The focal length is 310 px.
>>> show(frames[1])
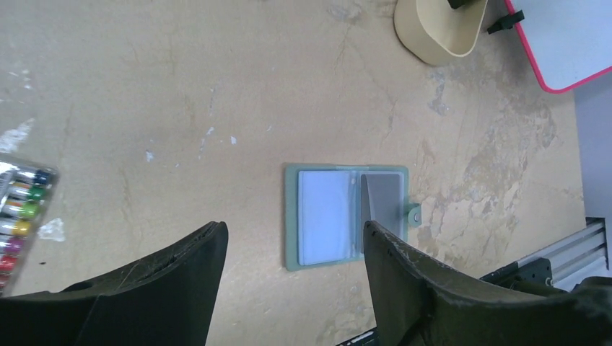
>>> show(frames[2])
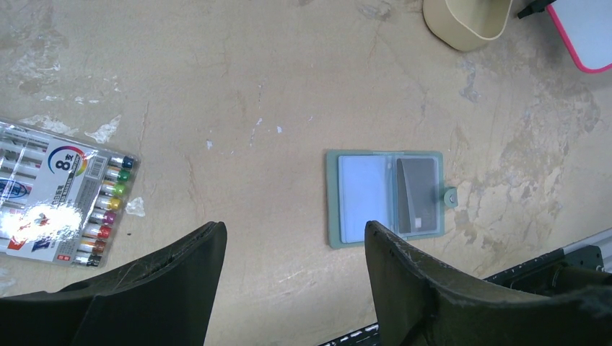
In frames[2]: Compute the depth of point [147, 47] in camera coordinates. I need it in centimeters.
28.0 cm
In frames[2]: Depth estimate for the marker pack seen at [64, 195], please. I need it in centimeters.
24.2 cm
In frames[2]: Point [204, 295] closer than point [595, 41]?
yes
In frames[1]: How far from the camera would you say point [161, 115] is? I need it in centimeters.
25.8 cm
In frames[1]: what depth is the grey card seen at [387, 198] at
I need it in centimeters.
34.8 cm
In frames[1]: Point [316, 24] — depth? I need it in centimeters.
32.4 cm
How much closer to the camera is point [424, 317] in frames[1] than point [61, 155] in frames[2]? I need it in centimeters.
17.0 cm
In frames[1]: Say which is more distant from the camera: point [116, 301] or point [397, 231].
point [397, 231]
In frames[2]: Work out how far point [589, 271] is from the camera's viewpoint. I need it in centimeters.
41.5 cm
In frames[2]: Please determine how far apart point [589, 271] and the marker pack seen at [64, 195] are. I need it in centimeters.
60.8 cm
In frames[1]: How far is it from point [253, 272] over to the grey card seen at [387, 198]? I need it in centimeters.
16.4 cm
